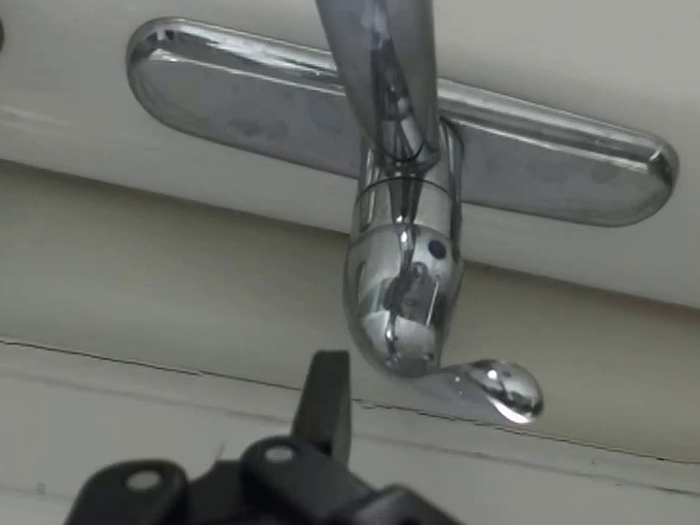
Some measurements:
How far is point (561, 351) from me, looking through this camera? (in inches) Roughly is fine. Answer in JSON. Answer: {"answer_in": 16}
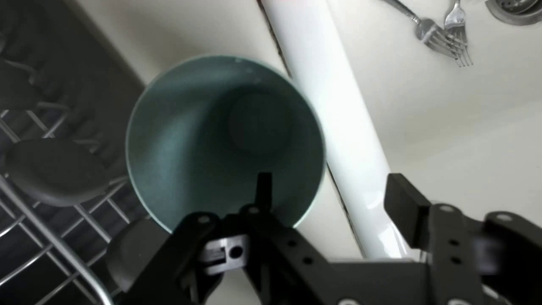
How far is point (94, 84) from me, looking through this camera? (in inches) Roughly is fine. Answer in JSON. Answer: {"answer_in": 10}
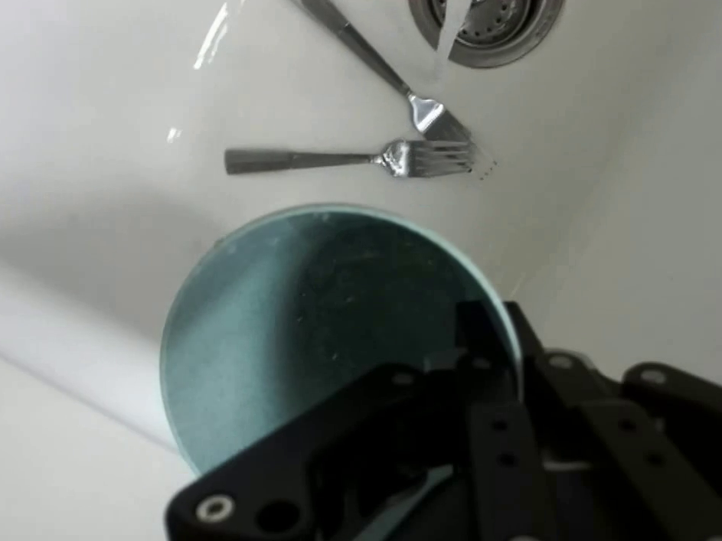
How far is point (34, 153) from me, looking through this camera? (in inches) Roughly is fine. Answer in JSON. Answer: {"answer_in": 14}
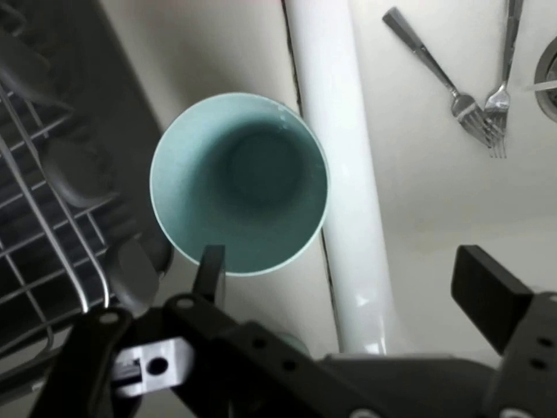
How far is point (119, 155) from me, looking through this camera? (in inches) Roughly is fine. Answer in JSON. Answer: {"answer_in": 12}
